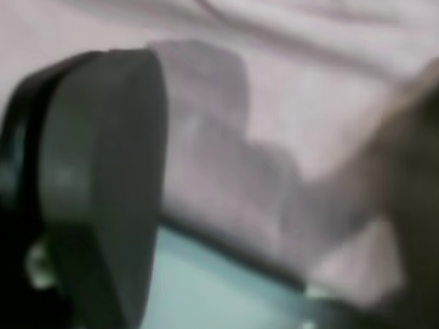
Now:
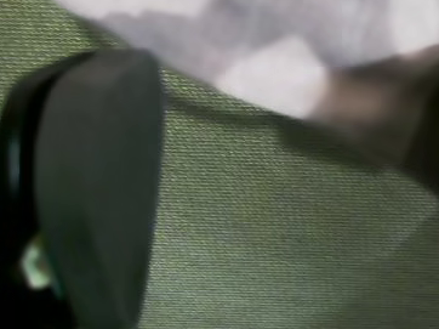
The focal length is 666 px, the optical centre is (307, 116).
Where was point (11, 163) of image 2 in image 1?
on the gripper
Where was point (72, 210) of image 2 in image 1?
on the gripper
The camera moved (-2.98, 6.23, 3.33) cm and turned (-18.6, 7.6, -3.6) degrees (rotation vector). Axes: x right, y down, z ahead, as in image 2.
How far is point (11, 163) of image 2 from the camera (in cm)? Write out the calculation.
In image 1: it moves with the camera, so can't triangulate
Estimated depth ≈ 8.0 cm
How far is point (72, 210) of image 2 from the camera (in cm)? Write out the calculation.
In image 1: it moves with the camera, so can't triangulate
Estimated depth ≈ 8.1 cm
